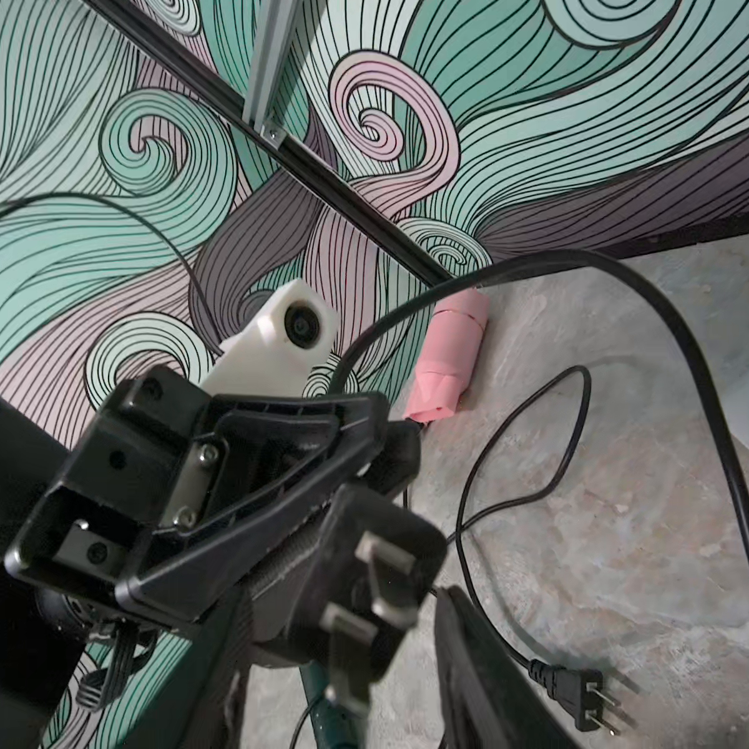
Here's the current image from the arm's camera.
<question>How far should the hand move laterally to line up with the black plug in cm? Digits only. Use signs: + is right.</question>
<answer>13.2</answer>
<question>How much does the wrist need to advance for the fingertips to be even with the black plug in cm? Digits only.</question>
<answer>7.5</answer>
